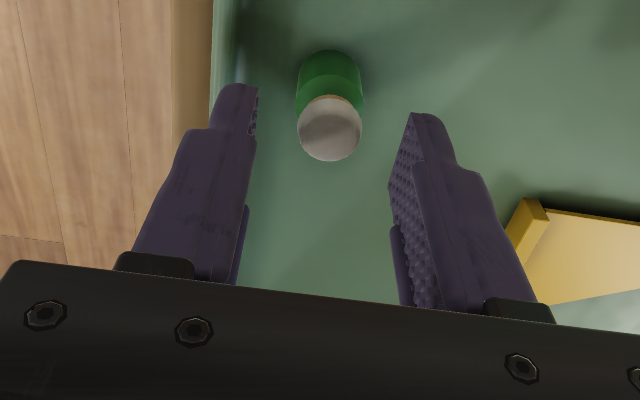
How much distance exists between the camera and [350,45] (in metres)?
0.181

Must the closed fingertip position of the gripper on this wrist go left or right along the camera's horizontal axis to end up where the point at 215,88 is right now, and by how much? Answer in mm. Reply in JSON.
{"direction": "left", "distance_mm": 40}

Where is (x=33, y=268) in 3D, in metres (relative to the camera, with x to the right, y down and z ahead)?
(-0.038, 0.009, 0.064)

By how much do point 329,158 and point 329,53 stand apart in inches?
1.76

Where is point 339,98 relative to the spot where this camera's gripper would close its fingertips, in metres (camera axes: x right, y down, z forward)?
(0.004, -0.013, 0.004)

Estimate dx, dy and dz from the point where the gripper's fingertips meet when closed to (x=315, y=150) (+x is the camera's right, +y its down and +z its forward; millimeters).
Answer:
(-4, 3, 4)

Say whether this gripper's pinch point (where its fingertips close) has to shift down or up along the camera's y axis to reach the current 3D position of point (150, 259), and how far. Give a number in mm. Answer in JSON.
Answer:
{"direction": "down", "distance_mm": 29}

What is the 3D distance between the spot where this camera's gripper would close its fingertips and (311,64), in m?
0.037

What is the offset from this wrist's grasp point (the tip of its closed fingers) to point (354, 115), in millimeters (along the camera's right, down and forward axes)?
(8, -7, -1)

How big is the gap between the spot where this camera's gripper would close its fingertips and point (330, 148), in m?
0.004

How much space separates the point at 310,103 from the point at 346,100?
0.012 meters

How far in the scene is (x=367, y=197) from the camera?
224 millimetres

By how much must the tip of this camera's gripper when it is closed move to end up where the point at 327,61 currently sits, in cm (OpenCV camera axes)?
(0.0, -3.0, 1.9)

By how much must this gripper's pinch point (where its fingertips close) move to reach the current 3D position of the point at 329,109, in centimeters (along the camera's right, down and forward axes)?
(0.1, -0.8, -0.4)

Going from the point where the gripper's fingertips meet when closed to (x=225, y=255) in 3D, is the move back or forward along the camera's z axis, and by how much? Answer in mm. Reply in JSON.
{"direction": "back", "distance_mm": 65}

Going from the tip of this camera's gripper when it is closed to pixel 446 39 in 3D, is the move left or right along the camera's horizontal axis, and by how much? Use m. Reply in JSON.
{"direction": "right", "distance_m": 0.044}

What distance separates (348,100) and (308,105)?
1.5 centimetres

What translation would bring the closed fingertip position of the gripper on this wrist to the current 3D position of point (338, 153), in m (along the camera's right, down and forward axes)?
(0.004, 0.004, 0.004)

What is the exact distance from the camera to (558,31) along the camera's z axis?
177 millimetres

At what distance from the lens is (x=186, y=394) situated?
0.054 meters
